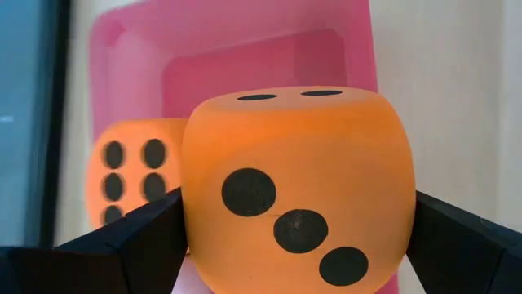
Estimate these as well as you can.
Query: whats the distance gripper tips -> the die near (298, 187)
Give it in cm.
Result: around 3.5 cm
